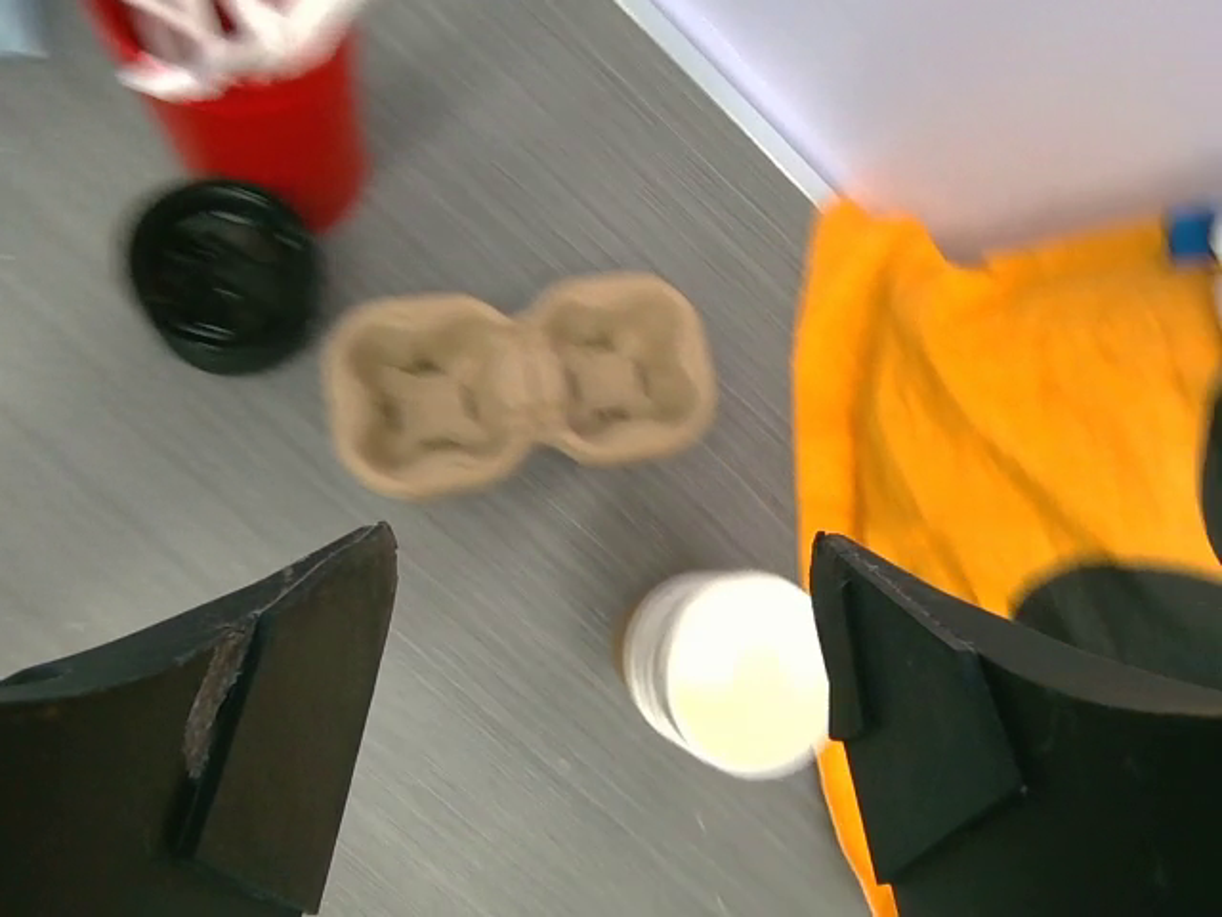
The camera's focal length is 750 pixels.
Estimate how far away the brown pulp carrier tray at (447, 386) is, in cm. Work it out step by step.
Actual size: about 21.4 cm
Edges: (331, 411), (708, 349)
Size in the image = sqrt((708 - 331)^2 + (411 - 349)^2) = 382 px
Depth = focal length * actual size / size in the image = 750 * 21.4 / 382 = 42.0 cm
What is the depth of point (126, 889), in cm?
7.2
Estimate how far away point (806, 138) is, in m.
0.56
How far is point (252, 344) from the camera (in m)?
0.37
